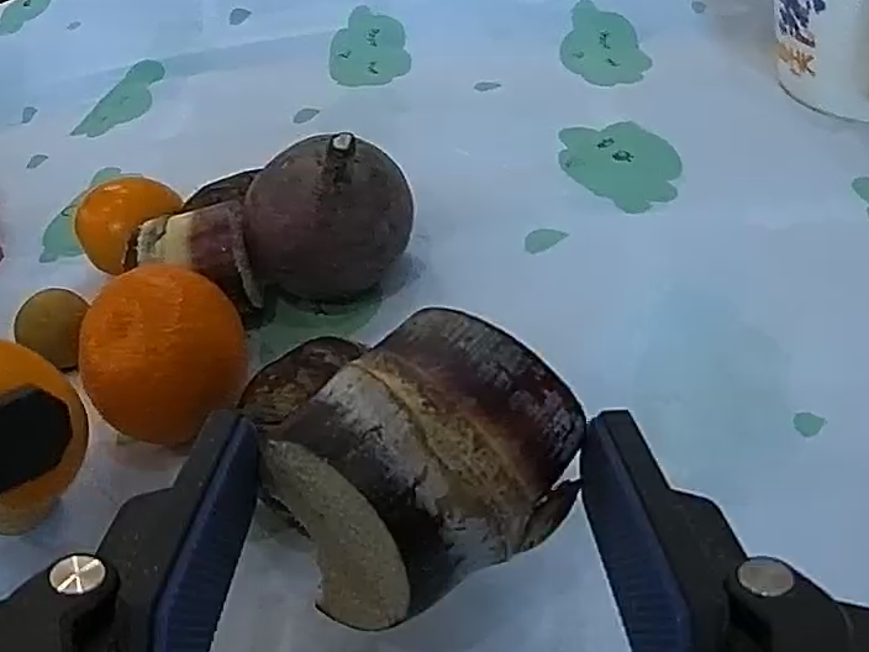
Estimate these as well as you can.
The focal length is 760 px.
Input: If a laser dot intended for the small orange located at 108,214 fell on the cut brown-skinned taro chunk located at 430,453, would the dot be off to the left or right of where it should be?
[A] right
[B] left
Output: A
Input: Which side of the small orange located at 108,214 is the inner side, facing the cut brown-skinned taro chunk, in the image, right or left?
[A] left
[B] right
Output: B
